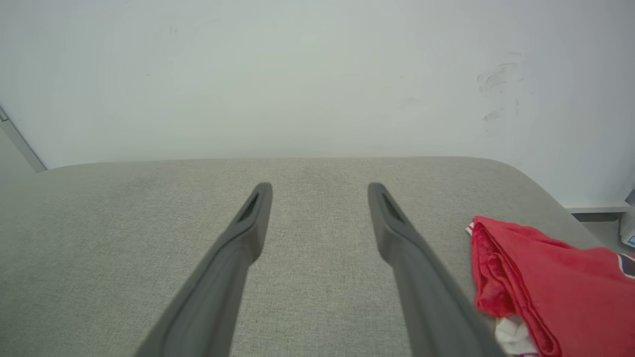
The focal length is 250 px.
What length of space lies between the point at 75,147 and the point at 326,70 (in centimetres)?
83.7

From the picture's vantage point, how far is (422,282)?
0.213 ft

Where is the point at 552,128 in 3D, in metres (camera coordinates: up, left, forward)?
(0.117, -0.603, 0.593)

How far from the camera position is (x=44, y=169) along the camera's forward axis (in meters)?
0.813

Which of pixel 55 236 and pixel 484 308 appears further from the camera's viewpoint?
pixel 55 236

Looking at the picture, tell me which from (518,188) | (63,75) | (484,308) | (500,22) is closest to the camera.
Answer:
(484,308)

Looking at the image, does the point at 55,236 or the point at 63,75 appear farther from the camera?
the point at 63,75

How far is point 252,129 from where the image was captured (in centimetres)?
66.3

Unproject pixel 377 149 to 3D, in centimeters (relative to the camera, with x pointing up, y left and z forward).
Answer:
(7.0, -16.9, 66.6)

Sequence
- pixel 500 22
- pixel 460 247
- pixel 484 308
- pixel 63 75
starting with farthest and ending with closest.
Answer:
1. pixel 63 75
2. pixel 500 22
3. pixel 460 247
4. pixel 484 308

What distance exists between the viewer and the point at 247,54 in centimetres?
56.2

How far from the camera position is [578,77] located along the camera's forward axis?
0.524m

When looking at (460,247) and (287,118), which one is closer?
(460,247)

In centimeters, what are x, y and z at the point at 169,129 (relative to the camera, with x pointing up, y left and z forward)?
(13.0, 41.6, 68.4)

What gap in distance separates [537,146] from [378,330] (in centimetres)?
70.2

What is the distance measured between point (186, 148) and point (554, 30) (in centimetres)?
94.7

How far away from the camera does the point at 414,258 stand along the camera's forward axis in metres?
0.071

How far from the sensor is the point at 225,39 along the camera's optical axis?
549 millimetres

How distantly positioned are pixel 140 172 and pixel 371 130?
1.772 feet

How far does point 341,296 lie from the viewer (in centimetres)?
24.1

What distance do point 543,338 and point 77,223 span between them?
0.563 m

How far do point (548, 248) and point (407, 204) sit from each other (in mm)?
159

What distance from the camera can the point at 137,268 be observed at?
10.86 inches
